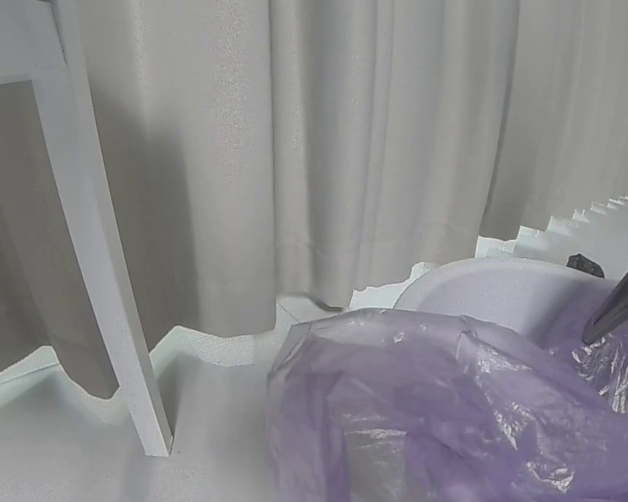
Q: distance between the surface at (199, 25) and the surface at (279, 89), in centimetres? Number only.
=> 13.7
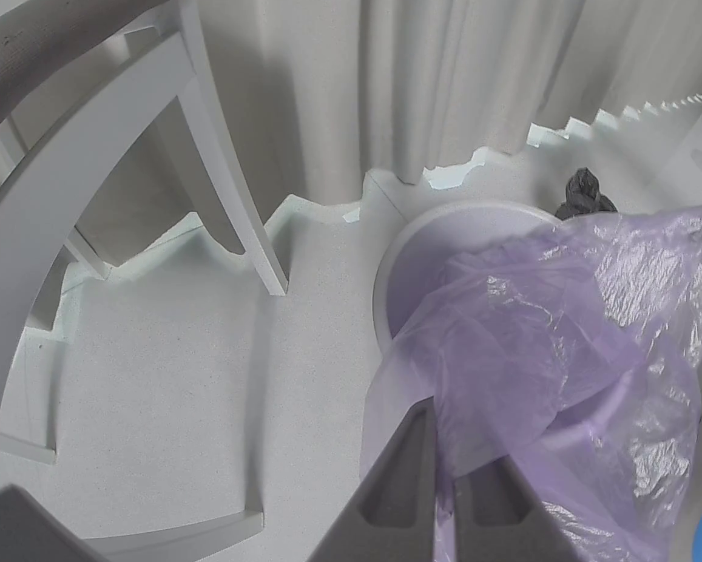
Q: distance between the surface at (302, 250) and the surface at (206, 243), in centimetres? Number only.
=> 19.3
